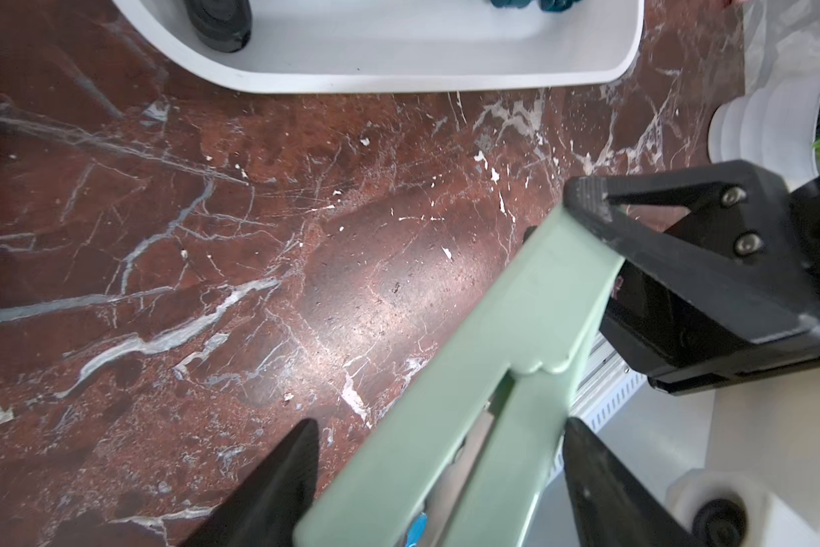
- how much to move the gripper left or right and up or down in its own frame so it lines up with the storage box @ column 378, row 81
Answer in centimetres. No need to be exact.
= left 3, up 8
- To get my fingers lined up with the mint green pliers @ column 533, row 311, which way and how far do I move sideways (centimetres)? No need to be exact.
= right 3
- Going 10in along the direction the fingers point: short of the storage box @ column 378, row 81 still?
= No.
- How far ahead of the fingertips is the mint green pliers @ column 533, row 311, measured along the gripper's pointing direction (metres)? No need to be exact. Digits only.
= 0.02
